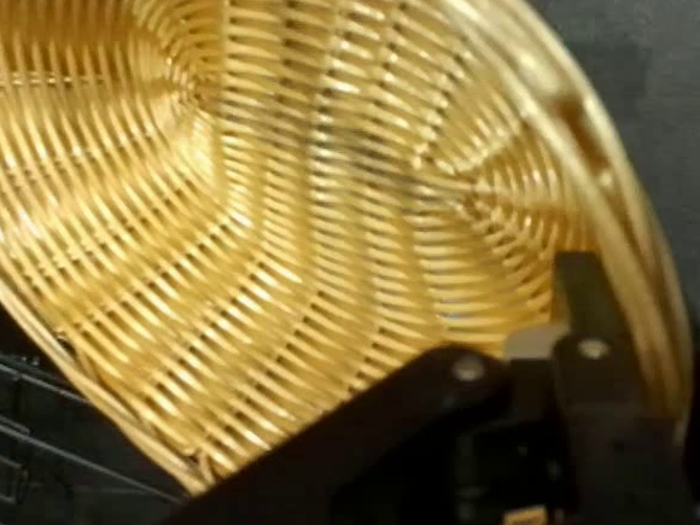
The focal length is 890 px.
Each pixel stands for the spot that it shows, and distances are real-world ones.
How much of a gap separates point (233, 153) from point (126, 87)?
0.102 ft

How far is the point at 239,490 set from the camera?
99 mm

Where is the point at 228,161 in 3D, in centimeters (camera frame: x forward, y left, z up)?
(24.0, 3.2, 2.7)

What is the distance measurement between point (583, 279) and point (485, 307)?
2.57 inches

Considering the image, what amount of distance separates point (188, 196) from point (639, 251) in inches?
5.74

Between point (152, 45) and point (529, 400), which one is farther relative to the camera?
point (152, 45)

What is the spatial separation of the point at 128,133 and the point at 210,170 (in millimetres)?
22

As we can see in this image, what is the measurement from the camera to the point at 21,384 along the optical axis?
453mm

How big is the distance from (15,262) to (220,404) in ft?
0.195

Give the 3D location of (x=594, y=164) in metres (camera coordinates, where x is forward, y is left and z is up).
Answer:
(0.120, -0.034, 0.014)

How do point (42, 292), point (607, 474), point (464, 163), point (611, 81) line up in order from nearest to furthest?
point (607, 474)
point (464, 163)
point (42, 292)
point (611, 81)

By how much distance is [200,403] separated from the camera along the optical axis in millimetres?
227

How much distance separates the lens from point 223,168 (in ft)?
0.792

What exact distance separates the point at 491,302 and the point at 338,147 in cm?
5.4

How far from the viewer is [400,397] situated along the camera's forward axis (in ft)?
0.373

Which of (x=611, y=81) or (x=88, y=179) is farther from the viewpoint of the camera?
(x=611, y=81)

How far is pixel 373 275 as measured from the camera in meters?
0.229

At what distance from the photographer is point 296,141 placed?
0.226m

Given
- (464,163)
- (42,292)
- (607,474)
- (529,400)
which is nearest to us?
(607,474)

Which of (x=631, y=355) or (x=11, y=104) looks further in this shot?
(x=11, y=104)

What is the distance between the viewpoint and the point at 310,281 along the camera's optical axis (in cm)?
23.8

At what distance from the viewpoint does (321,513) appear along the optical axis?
0.310 ft

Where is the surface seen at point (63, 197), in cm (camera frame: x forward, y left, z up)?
(23.0, 7.0, 1.6)
